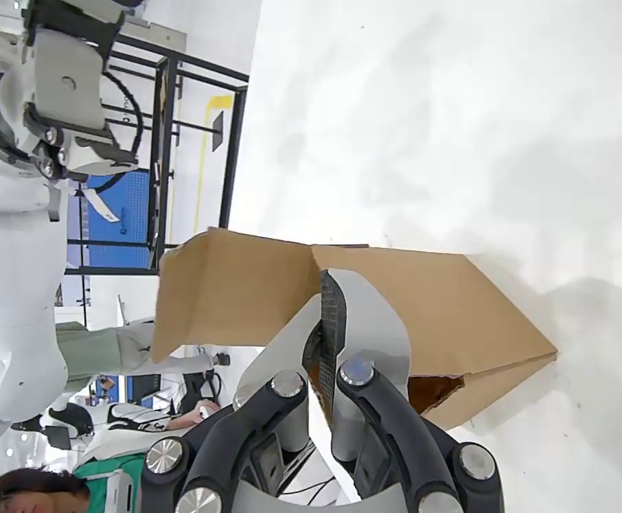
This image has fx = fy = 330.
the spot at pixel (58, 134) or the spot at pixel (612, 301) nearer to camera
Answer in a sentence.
The spot at pixel (612, 301) is in front.

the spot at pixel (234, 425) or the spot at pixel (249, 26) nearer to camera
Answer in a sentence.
The spot at pixel (234, 425) is in front.

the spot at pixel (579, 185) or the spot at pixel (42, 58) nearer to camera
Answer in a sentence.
The spot at pixel (579, 185) is in front.

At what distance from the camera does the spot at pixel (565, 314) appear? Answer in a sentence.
I'd say 15.6 centimeters.

